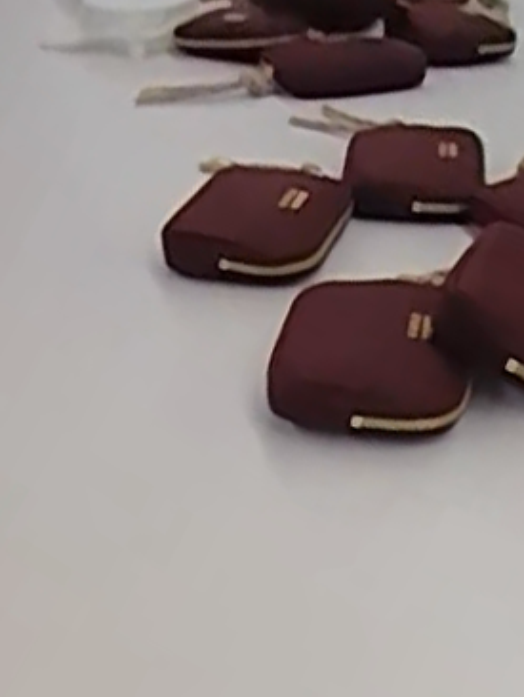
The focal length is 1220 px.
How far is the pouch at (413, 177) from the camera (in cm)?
71.0
